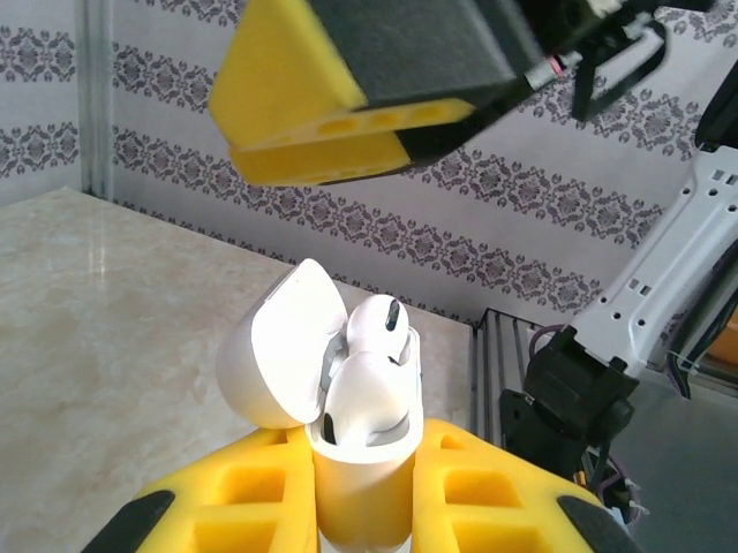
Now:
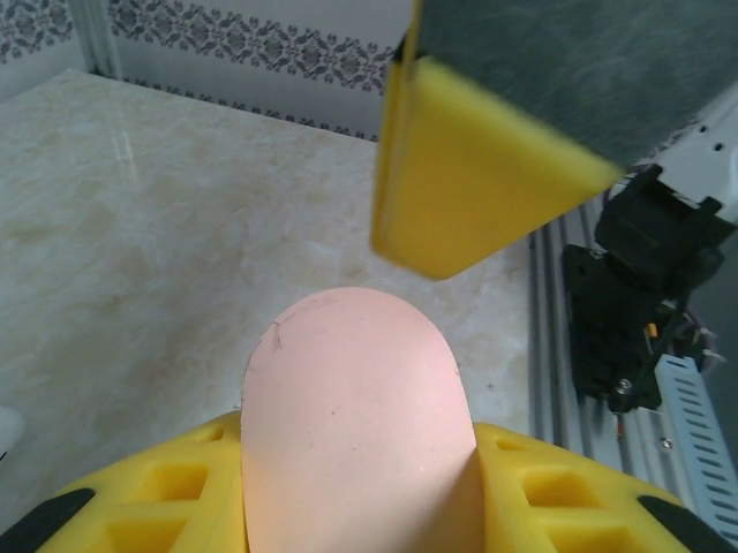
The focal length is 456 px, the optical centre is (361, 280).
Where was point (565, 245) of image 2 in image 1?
[502, 390]
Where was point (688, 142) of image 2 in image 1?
[594, 309]
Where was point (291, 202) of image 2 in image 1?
hidden
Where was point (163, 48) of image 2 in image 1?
[156, 180]
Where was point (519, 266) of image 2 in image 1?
[459, 406]
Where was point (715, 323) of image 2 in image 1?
[639, 474]
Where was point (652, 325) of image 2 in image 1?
[581, 473]
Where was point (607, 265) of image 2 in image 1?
[535, 410]
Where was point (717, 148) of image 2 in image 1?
[617, 316]
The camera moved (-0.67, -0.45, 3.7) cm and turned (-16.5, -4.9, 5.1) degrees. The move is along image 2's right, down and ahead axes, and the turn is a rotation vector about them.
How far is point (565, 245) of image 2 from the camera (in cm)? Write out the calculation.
Match in image 1: (502, 390)
Lens distortion: small
Corrected for the turn = (502, 390) rotated by (16.5, 4.9, -5.1) degrees = (546, 243)
Shift in x = 546 − 565 = -19 px
Pixels from centre = 546 − 361 = 185 px
Depth = (focal length × move right − pixels from centre × move ahead) ÷ shift = (456 × (-0.67) − 185 × 3.7) ÷ (-19) = (-305.52 − 684.5) ÷ (-19) = -990.02 ÷ (-19) = 52.1 cm
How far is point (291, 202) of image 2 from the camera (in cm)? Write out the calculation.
Match in image 1: hidden, so can't triangulate
Depth ≈ 52.2 cm
